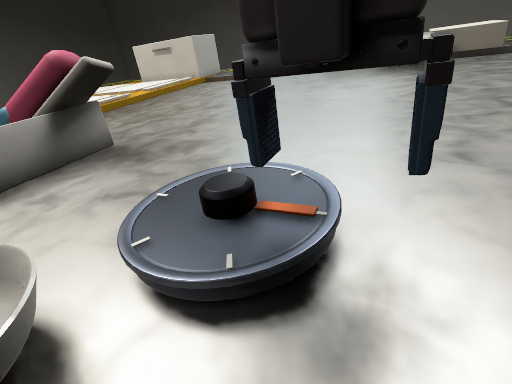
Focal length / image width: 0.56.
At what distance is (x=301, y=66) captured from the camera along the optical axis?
16.3cm

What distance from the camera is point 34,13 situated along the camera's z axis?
4.049 meters

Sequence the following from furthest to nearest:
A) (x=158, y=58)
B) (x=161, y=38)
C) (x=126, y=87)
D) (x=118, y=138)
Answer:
(x=161, y=38) > (x=158, y=58) > (x=126, y=87) > (x=118, y=138)

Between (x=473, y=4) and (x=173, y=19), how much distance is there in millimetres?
3927

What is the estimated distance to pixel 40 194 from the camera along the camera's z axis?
414mm

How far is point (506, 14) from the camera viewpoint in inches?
117.15

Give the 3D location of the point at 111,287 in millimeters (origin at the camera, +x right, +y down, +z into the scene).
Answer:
(-108, 72, 220)

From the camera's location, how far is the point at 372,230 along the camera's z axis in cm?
23.7

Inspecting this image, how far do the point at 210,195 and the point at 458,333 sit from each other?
177mm

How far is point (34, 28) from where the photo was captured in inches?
159.99

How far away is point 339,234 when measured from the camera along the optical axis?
0.238 m

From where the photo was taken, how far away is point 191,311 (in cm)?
18.9

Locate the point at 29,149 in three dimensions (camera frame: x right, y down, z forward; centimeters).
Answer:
(-36.6, -6.9, 47.3)

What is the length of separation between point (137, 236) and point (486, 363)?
0.744 ft

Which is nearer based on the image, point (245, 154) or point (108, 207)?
point (108, 207)

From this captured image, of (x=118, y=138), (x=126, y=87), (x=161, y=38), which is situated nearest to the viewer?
(x=118, y=138)

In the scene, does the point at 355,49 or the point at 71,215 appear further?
the point at 71,215

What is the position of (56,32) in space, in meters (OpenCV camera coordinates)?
(-2.942, -2.352, 4.317)

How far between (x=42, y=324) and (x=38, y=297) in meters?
0.034

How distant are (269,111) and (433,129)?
10.8 centimetres

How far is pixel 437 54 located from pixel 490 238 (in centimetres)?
14.6

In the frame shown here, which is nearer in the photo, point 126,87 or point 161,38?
point 126,87

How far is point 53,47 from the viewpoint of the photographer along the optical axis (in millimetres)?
4298
